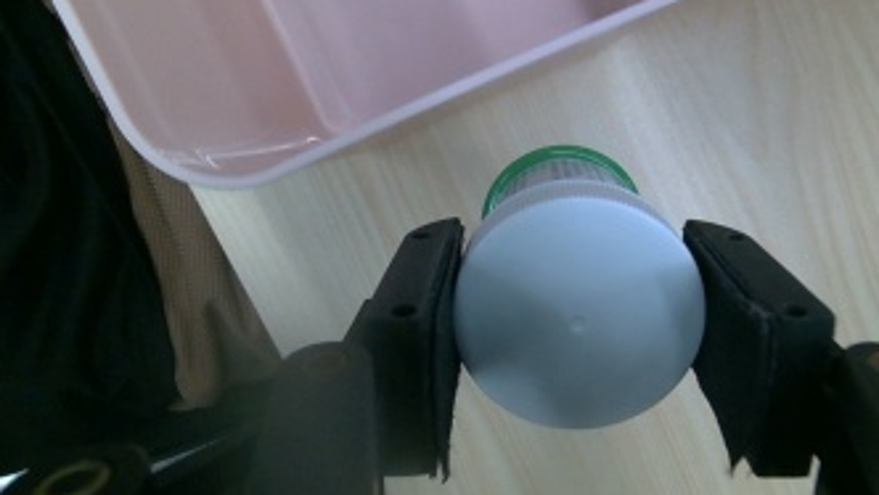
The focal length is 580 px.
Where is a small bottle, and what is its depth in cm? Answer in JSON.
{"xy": [578, 287], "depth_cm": 8.0}
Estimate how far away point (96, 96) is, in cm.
30.3
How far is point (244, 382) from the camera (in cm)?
33.5
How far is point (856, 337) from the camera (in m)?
0.272
